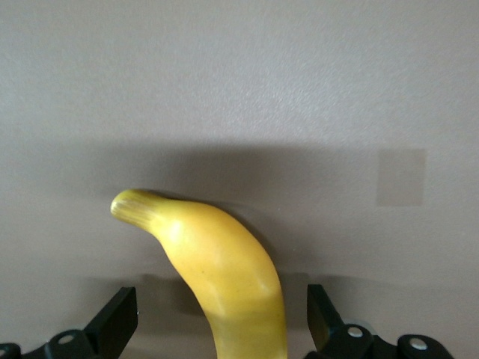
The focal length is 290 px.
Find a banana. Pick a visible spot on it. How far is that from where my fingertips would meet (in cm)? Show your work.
Where the fingertips would meet: at (223, 292), depth: about 16.4 cm
Banana: at (225, 265), depth: about 12.6 cm
Forward = object depth - fingertip depth = 12.6 - 16.4 = -3.8 cm
Right of the fingertips: about 0.3 cm
Down from the fingertips: about -2.6 cm
Straight-line distance = sqrt(forward^2 + right^2 + down^2) = sqrt((-3.8)^2 + 0.3^2 + (-2.6)^2) = 4.6 cm
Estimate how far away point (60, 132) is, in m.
0.15
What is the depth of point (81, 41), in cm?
14.0
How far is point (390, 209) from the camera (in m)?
0.15
